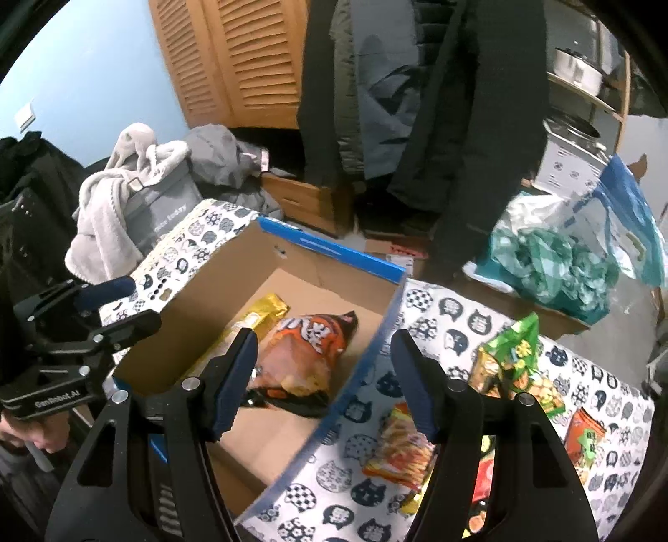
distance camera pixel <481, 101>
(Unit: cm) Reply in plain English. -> Pixel <481, 101> has a depth from the camera of 27 centimetres.
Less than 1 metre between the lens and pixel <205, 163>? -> yep
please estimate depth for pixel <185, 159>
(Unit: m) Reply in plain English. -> Measured from the camera, pixel <185, 159> is 0.52 metres away.
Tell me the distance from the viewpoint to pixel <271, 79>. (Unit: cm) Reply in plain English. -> Looking through the camera, pixel <271, 79> is about 57 centimetres away.
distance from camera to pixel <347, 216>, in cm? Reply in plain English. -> The distance from the camera to pixel <347, 216> is 91 centimetres.
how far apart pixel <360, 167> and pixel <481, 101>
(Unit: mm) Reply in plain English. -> Straight-line distance, pixel <360, 167> to pixel <481, 101>: 330 millimetres.
